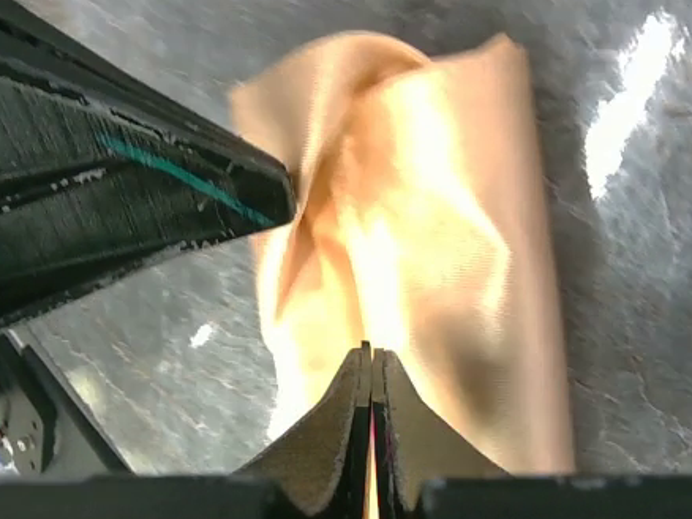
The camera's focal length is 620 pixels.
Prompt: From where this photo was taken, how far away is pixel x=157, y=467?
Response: 30.5 cm.

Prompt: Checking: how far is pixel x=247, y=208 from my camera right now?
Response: 13.9 cm.

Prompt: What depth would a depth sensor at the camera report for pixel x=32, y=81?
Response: 11.1 cm.

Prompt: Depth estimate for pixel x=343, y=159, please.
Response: 15.1 cm.

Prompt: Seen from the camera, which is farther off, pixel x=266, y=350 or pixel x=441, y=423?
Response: Pixel x=266, y=350.

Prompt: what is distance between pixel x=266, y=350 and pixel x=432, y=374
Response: 8.9 cm.

